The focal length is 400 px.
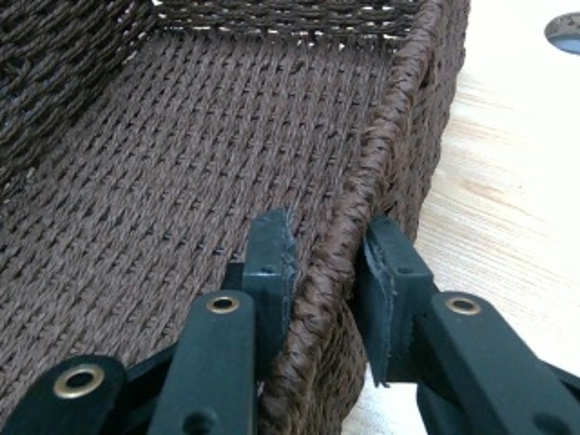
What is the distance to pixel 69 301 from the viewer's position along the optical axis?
212mm

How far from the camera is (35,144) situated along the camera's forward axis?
265 mm

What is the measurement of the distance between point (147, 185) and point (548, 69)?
0.882 feet

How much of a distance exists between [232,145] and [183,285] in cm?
9.3

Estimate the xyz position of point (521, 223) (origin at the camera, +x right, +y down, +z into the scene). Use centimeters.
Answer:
(12.0, 0.3, 20.4)

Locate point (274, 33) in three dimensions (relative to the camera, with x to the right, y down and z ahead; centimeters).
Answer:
(-1.1, -13.5, 28.8)

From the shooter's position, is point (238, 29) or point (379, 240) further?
point (238, 29)

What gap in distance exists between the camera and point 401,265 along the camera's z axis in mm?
74

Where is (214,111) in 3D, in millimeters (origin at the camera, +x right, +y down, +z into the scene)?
(-51, -71, 265)

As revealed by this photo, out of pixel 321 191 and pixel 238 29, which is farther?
pixel 238 29

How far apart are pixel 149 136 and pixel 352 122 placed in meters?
0.136

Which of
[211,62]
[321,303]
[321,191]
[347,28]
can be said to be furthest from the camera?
[211,62]

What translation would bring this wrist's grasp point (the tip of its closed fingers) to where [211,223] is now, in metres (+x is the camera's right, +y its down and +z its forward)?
(-0.052, -0.003, 0.107)

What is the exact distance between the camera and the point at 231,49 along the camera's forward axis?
29.6 cm

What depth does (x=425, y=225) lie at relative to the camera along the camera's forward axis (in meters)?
0.213

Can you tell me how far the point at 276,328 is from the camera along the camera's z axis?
0.073 m

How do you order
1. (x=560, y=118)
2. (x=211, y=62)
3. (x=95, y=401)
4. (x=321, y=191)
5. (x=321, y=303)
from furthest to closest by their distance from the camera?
1. (x=211, y=62)
2. (x=560, y=118)
3. (x=321, y=191)
4. (x=321, y=303)
5. (x=95, y=401)

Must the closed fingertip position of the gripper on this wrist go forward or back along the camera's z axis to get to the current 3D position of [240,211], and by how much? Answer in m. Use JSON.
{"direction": "forward", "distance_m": 0.107}

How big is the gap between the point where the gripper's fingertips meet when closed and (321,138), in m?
0.133

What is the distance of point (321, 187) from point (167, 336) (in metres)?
0.109

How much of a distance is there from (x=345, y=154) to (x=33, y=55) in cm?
20.9

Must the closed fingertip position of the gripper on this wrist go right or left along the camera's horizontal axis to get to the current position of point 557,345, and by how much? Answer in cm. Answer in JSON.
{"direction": "right", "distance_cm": 10.9}

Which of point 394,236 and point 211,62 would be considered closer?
point 394,236

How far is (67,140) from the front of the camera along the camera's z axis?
0.279 meters

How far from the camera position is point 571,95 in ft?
0.797

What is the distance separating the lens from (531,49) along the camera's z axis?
26.9cm

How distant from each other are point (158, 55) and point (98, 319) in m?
0.210
